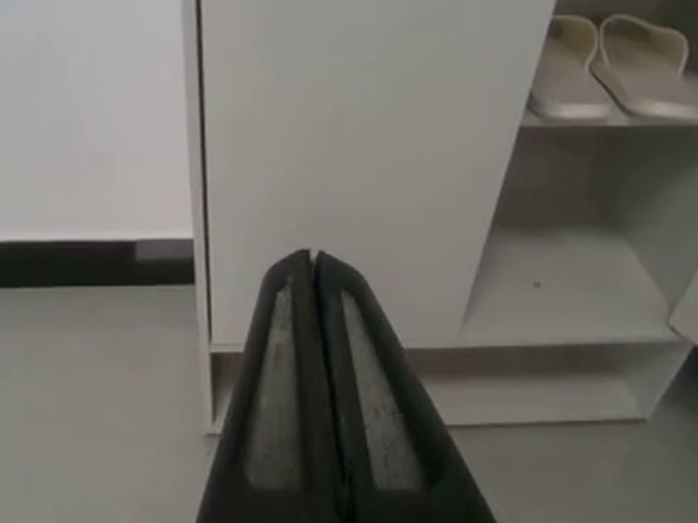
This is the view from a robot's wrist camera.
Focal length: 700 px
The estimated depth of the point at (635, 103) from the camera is 605 mm.
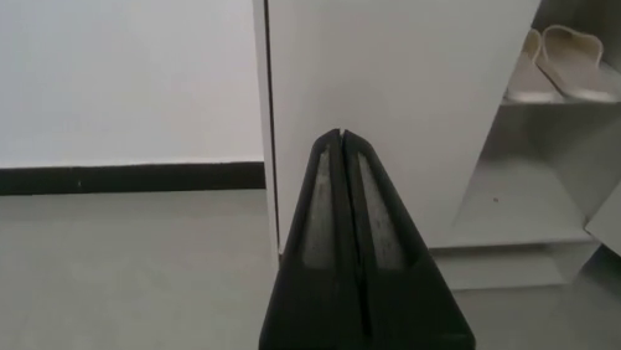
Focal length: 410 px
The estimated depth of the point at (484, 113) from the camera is 409 mm.
